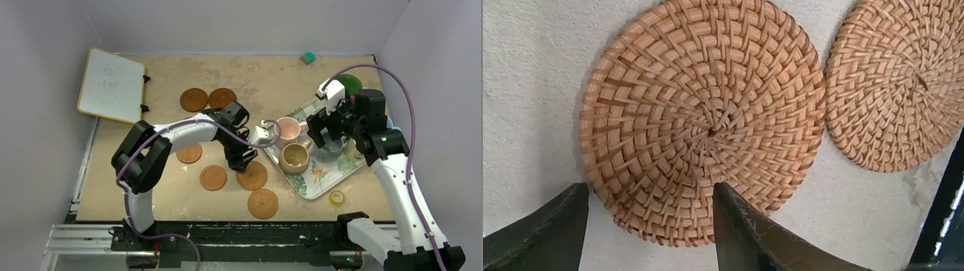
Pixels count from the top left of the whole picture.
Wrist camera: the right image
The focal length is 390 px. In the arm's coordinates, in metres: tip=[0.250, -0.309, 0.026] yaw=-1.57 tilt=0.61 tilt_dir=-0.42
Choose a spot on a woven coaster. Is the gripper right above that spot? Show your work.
Woven coaster: pixel (711, 119)
Going straight down, the gripper lands at: (646, 185)
Offset right in the image ~ 0.027 m
Offset up in the image ~ 0.025 m
Image right, in the arm's axes = (cos(yaw), sin(yaw)) = (cos(-1.57), sin(-1.57)) = (0.001, -1.000)
Image up, in the arm's axes = (-sin(yaw), cos(yaw)) = (1.000, 0.001)
Move = offset right * image right + offset up * image up = 0.027 * (0.001, -1.000) + 0.025 * (1.000, 0.001) = (0.025, -0.027) m
Goal = tip + move = (0.250, -0.309) + (0.025, -0.027) = (0.275, -0.336) m
Length of the move = sqrt(0.025**2 + (-0.027)**2) = 0.037 m
Lined up (within 0.02 m)? 0.037 >= 0.02, so no
